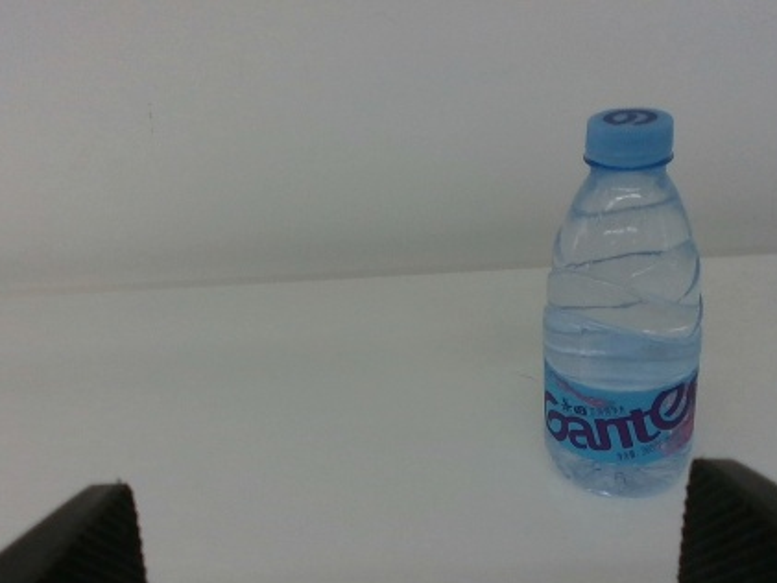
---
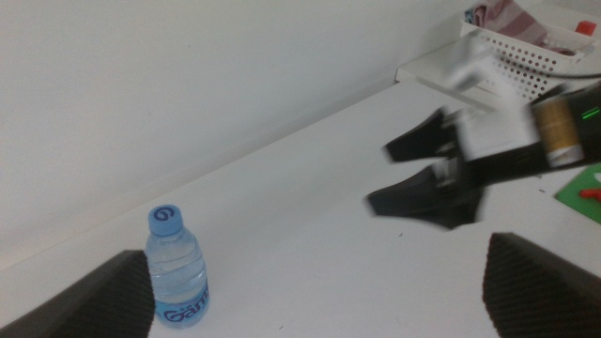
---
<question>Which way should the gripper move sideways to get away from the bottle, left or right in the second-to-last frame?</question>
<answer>Left.</answer>
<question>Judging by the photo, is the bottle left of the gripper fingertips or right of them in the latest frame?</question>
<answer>Left.</answer>
